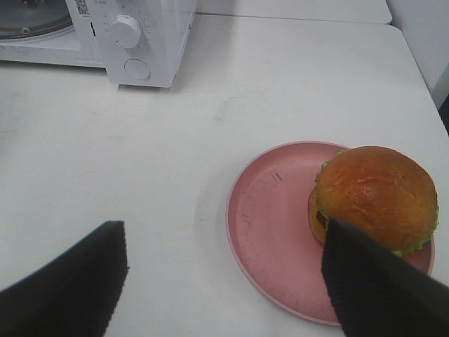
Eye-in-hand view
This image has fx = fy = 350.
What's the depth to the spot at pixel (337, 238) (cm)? 10.7 centimetres
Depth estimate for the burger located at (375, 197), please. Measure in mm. 269 millimetres
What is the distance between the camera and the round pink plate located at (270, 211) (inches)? 15.8 inches
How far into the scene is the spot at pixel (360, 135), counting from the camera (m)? 0.496 metres
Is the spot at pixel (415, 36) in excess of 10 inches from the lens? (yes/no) Yes
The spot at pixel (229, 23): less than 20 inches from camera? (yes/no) No
